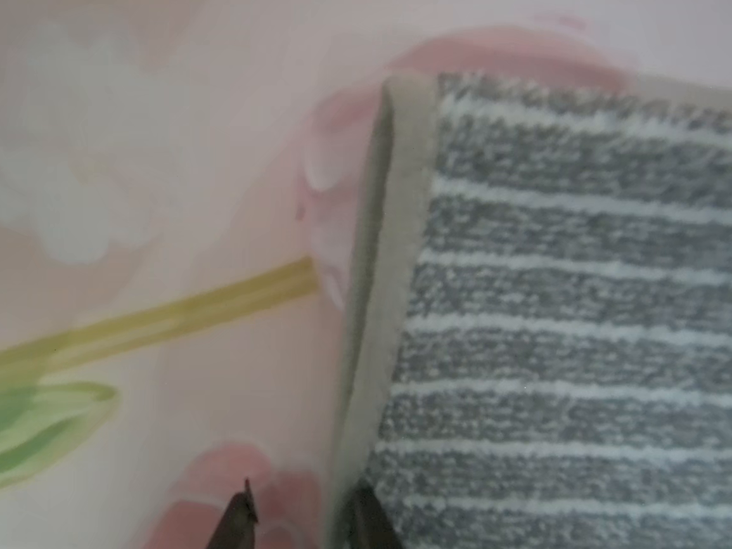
[request] Looking at this photo, what's the depth of the cloth at 630,424?
a: 0.16 meters
b: 0.05 meters
c: 0.09 meters
d: 0.03 meters
[reply] c
[request] pointing at the cloth at 630,424: required horizontal and vertical move
a: 0.07 meters to the left, 0.02 meters down
b: 0.07 meters to the right, 0.02 meters down
c: 0.07 meters to the right, 0.02 meters up
d: 0.07 meters to the left, 0.02 meters up
[reply] c
